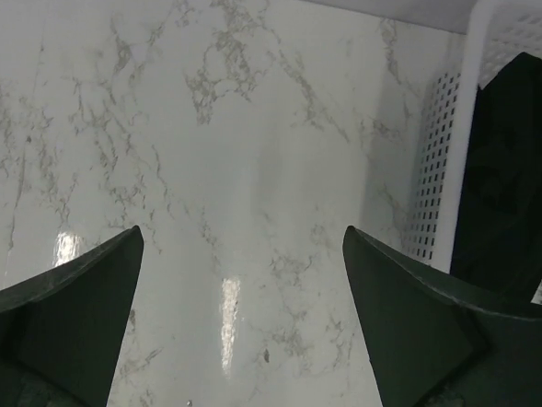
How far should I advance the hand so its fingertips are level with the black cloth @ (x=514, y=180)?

0.082 metres

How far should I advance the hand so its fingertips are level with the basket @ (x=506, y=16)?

0.200 metres

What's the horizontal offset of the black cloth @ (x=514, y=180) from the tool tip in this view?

Right: 0.190 metres

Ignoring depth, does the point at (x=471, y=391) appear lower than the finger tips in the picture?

Yes

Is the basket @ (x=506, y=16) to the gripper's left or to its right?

Right

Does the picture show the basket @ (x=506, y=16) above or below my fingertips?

Above

